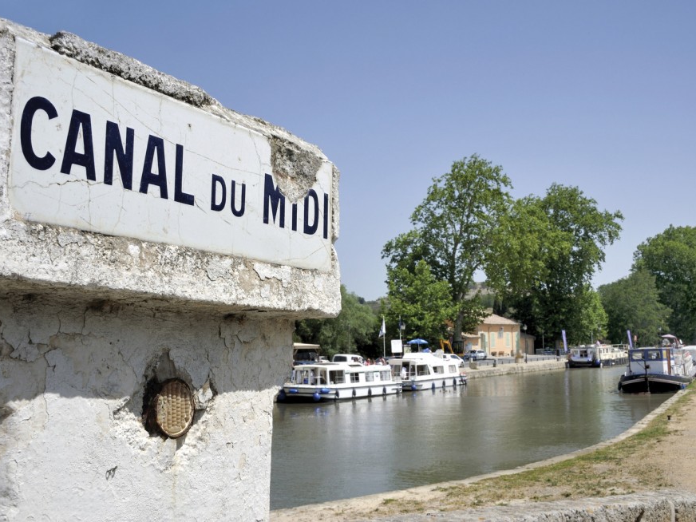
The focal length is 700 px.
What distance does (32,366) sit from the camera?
2222 mm

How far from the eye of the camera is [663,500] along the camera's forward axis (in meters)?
4.61

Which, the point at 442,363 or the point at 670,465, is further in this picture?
the point at 442,363

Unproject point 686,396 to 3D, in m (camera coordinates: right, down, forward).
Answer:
(12.60, 5.03, 25.59)

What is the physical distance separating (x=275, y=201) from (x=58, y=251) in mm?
1016

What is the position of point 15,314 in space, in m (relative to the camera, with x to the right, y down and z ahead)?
(-1.03, 0.16, 2.19)

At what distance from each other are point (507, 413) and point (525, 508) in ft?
75.0

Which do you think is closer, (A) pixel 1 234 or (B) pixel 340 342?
(A) pixel 1 234

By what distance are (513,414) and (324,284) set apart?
78.3 ft

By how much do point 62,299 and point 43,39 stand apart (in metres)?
0.84

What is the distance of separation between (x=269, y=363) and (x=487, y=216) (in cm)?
4813

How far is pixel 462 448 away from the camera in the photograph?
18.0 metres

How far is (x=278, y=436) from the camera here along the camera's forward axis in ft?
67.1

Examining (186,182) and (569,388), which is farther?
(569,388)

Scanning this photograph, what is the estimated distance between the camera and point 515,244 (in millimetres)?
48784

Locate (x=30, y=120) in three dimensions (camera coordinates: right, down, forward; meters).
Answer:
(-0.95, -0.42, 2.11)

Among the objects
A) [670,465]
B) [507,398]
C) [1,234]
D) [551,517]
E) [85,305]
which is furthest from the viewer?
[507,398]

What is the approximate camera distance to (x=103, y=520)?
7.71 ft

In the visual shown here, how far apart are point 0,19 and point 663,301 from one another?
84.1 m

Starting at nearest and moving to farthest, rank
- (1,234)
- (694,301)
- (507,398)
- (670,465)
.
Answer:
1. (1,234)
2. (670,465)
3. (507,398)
4. (694,301)

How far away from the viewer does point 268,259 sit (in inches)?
113

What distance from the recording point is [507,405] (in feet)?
95.0

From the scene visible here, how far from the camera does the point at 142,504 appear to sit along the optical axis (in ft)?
8.11
